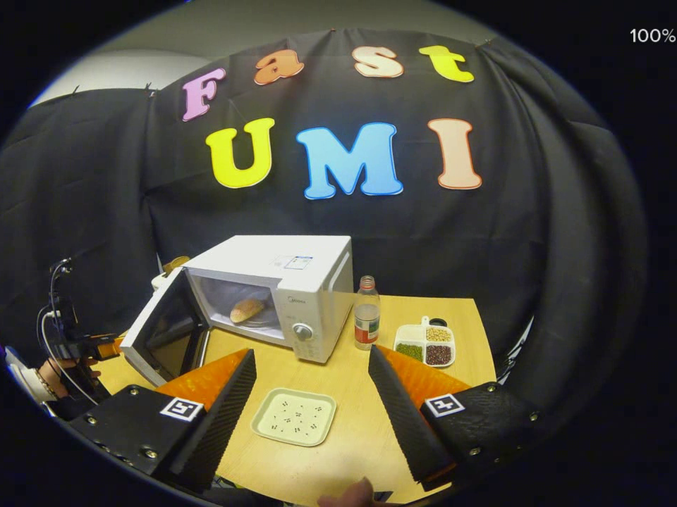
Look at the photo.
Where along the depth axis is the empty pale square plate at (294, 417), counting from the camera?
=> 32.3 cm
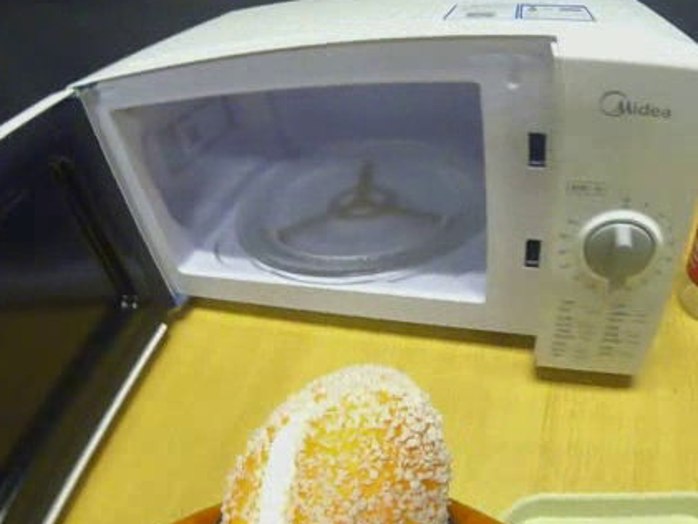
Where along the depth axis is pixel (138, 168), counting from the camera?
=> 38.7 cm
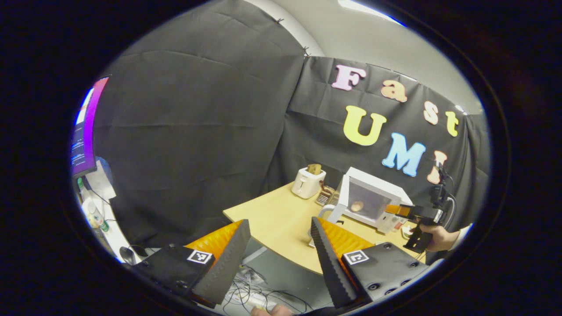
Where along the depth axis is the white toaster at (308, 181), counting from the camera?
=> 81.1 cm
